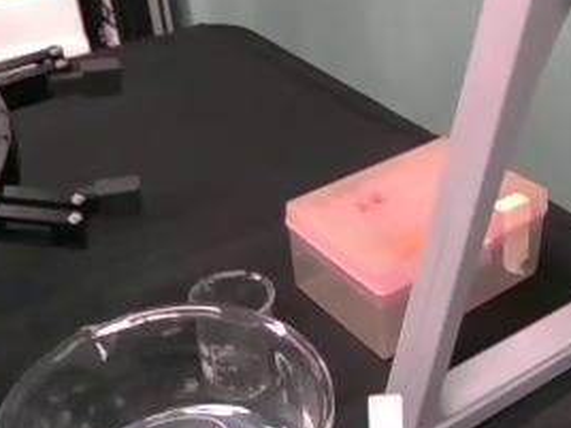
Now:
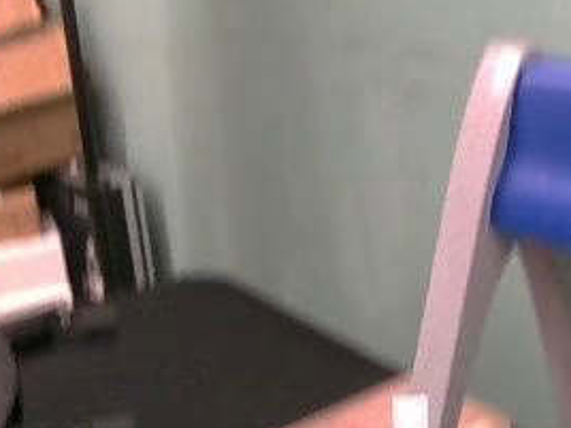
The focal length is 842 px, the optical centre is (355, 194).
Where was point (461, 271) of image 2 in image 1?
[515, 20]
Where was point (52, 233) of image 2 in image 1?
out of view
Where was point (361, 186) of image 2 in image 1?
out of view
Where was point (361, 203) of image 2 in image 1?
out of view
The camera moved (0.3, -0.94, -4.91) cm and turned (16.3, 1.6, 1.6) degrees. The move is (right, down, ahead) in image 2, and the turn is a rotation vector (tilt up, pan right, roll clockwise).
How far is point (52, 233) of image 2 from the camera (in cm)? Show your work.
Same point in image 1: out of view, so can't triangulate
Depth by eye ≈ 175.6 cm
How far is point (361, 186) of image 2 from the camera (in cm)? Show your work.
Same point in image 1: out of view, so can't triangulate
Depth by eye ≈ 112.7 cm
